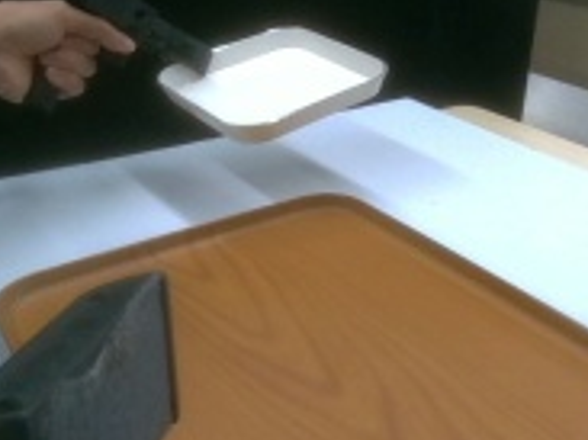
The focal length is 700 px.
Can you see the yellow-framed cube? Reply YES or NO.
NO
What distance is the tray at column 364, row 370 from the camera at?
approximately 36.8 cm
